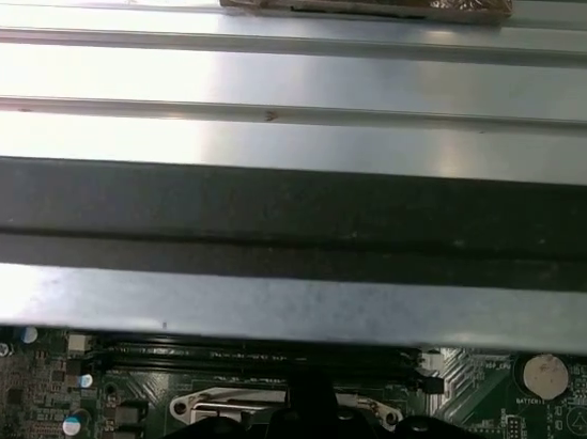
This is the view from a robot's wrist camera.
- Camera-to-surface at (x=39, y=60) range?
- 230 mm
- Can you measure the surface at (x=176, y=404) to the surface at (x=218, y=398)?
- 19 mm
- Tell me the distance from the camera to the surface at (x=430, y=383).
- 176 mm
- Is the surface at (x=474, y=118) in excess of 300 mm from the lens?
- No
